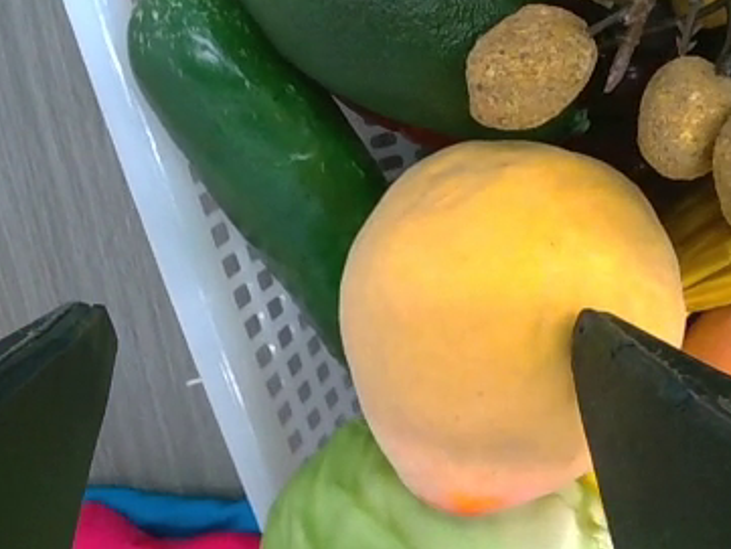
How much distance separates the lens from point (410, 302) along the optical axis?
0.158m

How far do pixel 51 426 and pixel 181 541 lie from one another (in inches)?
10.36

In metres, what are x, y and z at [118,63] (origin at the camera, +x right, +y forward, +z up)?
(-0.067, 0.212, 0.057)

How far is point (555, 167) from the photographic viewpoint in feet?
0.509

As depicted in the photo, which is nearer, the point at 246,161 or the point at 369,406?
the point at 369,406

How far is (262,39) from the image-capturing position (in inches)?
7.78

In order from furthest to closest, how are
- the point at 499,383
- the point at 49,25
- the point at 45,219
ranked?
the point at 45,219
the point at 49,25
the point at 499,383

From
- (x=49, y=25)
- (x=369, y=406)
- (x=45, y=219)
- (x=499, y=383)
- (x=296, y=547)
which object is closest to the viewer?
(x=499, y=383)

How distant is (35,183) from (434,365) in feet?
0.852

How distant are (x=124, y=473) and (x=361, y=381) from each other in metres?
0.257

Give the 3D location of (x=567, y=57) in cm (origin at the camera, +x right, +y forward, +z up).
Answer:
(3.7, 14.4, 4.0)

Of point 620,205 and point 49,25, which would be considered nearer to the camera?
point 620,205

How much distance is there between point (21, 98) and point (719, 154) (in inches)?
11.66

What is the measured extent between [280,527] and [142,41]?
0.131m

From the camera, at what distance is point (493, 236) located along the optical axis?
0.150 meters

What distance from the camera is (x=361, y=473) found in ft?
0.656

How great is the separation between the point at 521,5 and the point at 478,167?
0.037m

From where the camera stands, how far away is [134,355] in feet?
1.211

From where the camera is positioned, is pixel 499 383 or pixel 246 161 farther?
pixel 246 161

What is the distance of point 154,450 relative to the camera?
0.384 m

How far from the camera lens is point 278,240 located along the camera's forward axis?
0.229m

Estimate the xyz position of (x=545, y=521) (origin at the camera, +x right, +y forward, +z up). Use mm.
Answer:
(42, 190, -58)

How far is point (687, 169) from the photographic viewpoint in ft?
0.490
